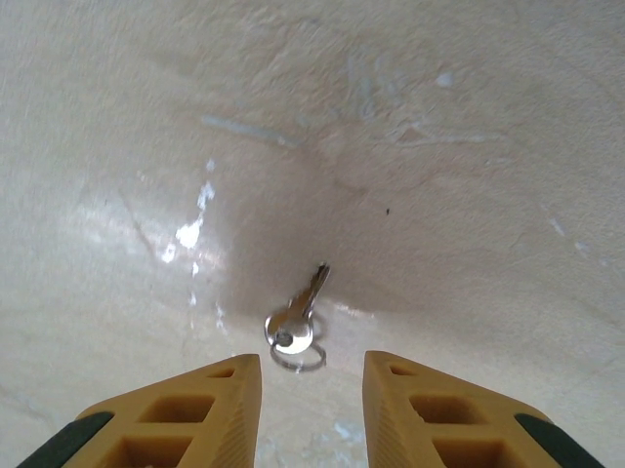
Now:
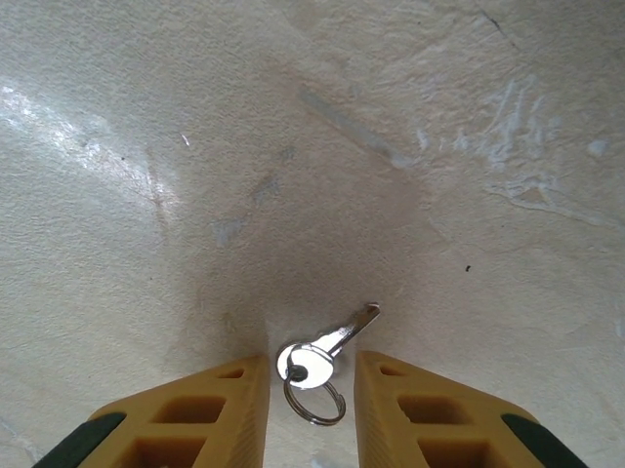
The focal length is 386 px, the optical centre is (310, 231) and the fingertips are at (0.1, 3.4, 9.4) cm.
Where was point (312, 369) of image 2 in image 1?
[295, 334]
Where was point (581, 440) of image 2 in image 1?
[587, 352]
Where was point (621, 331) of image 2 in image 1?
[562, 230]
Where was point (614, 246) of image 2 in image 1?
[508, 154]
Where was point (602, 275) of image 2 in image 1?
[512, 183]
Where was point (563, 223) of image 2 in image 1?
[451, 149]
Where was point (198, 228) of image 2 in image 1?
[170, 238]
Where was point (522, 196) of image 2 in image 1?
[403, 138]
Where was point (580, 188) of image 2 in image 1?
[449, 116]
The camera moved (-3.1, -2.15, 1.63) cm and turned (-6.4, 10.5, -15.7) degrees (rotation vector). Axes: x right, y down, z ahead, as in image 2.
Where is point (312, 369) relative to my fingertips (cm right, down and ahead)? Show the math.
Match in image 1: (295, 334)
Lens distortion: small
Corrected for the turn = (295, 334) rotated by (6.4, -10.5, 15.7) degrees = (203, 274)
Disparity in x = 203 - 312 = -109 px
Pixels from centre = 203 - 310 = -107 px
Depth = (focal length * move right - pixels from centre * move ahead) / disparity = (386 * (-3.1) - (-107) * 1.63) / (-109) = (-1196.6 - (-174.41)) / (-109) = -1022.19 / (-109) = 9.4 cm
Right of the camera = (x - centre x) * depth / focal length = (312 - 310) * 9.4 / 386 = 0.0 cm
Down from the camera = (y - centre y) * depth / focal length = (369 - 231) * 9.4 / 386 = 3.4 cm
Offset = (right, down, depth) - fingertips = (0.0, 3.4, 9.4) - (0.1, 3.4, 9.4) = (-0.1, 0.0, 0.0) cm
Between the fingers? yes
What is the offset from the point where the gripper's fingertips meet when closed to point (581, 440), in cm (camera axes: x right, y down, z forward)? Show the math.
Match in image 1: (587, 352)
Lens distortion: small
Corrected for the turn = (587, 352) rotated by (6.4, -10.5, 15.7) degrees = (454, 349)
Disparity in x = 454 - 581 = -127 px
Pixels from centre = 454 - 310 = 144 px
Depth = (focal length * move right - pixels from centre * move ahead) / disparity = (386 * (-3.1) - 144 * 1.63) / (-127) = (-1196.6 - 234.72) / (-127) = -1431.32 / (-127) = 11.3 cm
Right of the camera = (x - centre x) * depth / focal length = (581 - 310) * 11.3 / 386 = 7.9 cm
Down from the camera = (y - centre y) * depth / focal length = (440 - 231) * 11.3 / 386 = 6.1 cm
Offset = (right, down, depth) - fingertips = (7.9, 6.1, 11.3) - (0.1, 3.4, 9.4) = (7.8, 2.7, 1.9) cm
Between the fingers? no
